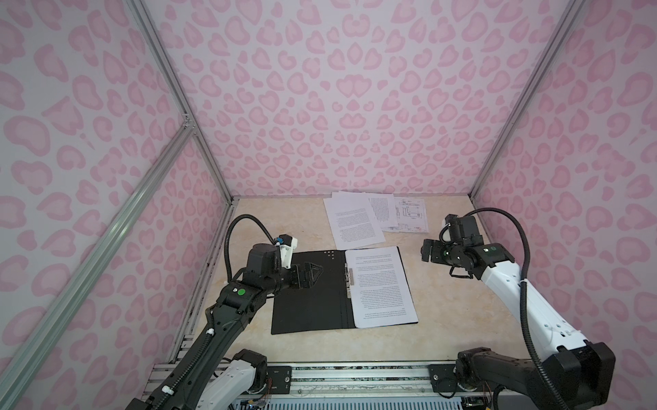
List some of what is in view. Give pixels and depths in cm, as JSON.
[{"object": "back text paper sheet", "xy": [383, 205], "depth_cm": 118.9}, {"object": "orange and black folder", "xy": [330, 309], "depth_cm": 88.4}, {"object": "large text paper sheet", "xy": [354, 223], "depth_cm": 112.1}, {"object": "diagonal aluminium frame bar", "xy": [79, 276], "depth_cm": 53.7}, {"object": "technical drawing paper sheet", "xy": [412, 217], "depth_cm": 115.6}]
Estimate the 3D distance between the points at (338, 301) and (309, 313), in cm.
10.9
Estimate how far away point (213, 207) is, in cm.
114.9
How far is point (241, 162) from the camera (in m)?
1.116
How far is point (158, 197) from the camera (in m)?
0.825
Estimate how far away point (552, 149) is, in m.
0.822
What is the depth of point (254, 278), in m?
0.581
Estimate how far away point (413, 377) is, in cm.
76.4
